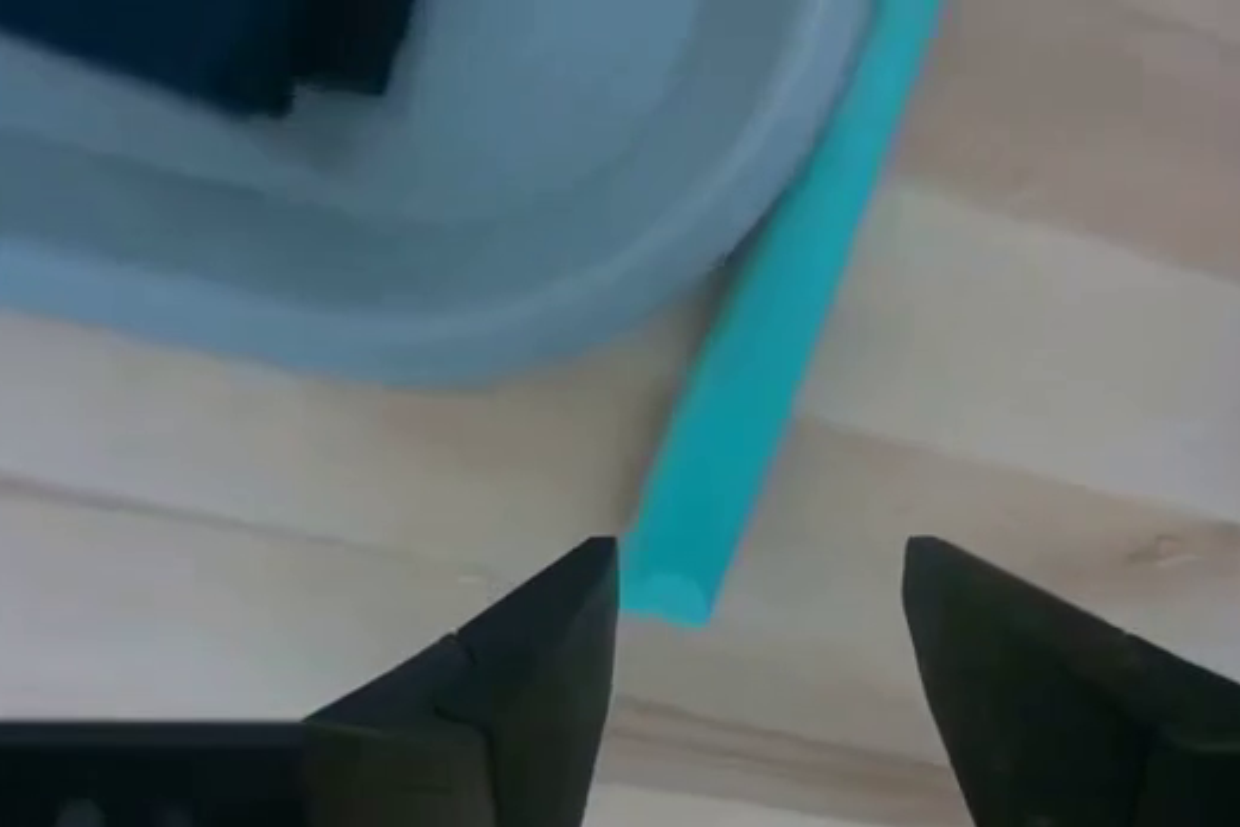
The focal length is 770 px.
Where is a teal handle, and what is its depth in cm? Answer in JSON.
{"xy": [785, 310], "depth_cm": 12.6}
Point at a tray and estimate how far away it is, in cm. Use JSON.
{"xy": [547, 226], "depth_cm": 11.6}
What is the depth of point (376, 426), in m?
0.14
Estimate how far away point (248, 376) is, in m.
0.14
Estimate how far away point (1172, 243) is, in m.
0.14
